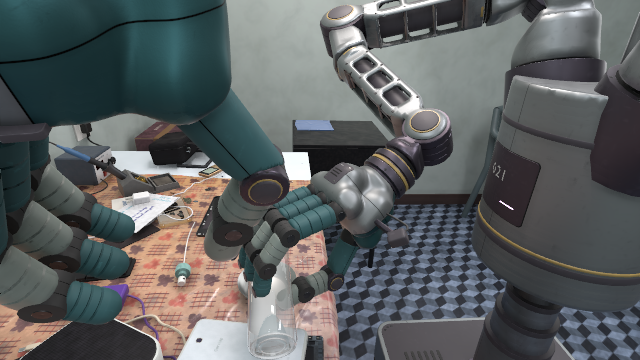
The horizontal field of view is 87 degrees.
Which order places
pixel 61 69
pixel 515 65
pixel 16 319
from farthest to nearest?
pixel 515 65, pixel 16 319, pixel 61 69

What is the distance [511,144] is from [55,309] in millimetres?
745

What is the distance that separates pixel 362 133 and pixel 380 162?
50.68 inches

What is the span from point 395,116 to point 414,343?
0.90m

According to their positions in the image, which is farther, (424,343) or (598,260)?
(424,343)

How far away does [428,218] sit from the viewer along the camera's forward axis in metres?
2.47

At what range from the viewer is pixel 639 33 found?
0.61m

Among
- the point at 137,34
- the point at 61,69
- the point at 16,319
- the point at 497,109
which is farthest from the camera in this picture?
the point at 497,109

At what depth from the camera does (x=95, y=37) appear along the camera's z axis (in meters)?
0.12

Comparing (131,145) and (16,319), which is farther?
(131,145)

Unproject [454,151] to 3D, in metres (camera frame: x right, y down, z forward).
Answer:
(0.993, -0.210, 2.500)

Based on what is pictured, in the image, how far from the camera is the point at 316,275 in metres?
0.57

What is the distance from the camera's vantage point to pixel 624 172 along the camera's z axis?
0.54 metres

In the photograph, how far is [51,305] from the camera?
0.21m

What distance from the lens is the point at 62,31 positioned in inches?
4.22

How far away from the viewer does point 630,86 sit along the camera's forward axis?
0.52 meters

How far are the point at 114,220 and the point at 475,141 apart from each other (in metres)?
2.58

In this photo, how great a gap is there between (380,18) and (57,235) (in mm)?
798

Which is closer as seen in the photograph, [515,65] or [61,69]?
[61,69]

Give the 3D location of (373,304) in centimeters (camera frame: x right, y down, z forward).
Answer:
(26.6, 61.9, 168.3)

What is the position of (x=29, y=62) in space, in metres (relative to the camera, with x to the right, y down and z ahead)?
(-0.090, -0.036, 0.105)

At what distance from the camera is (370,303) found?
5.538 ft

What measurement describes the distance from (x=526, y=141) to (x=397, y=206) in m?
2.00
